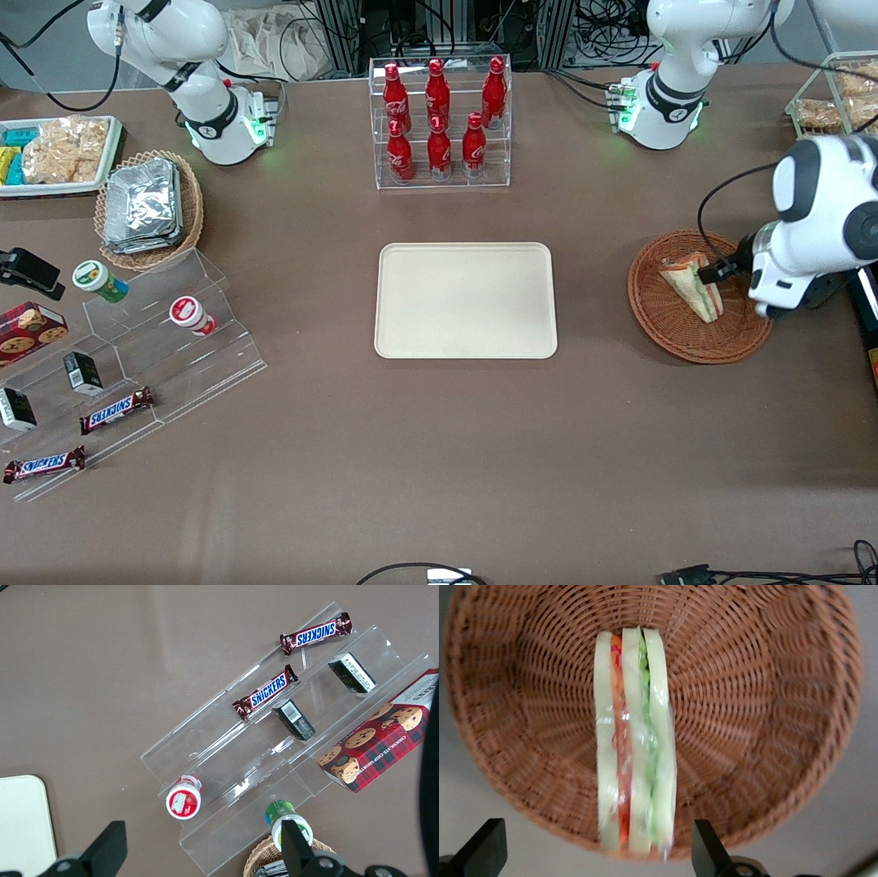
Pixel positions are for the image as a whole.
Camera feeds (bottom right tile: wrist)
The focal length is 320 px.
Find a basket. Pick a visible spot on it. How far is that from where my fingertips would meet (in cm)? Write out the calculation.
Where the fingertips would meet: pixel (601, 824), depth: about 16.3 cm
Basket: pixel (755, 677), depth: about 24.4 cm
Ahead = object depth - fingertip depth = 24.4 - 16.3 = 8.1 cm
Right of the fingertips: about 11.2 cm
Down from the fingertips: about -8.7 cm
Straight-line distance = sqrt(ahead^2 + right^2 + down^2) = sqrt(8.1^2 + 11.2^2 + (-8.7)^2) = 16.3 cm
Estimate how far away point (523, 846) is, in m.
0.394
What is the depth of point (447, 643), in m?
0.228
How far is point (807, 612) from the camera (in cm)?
19.0
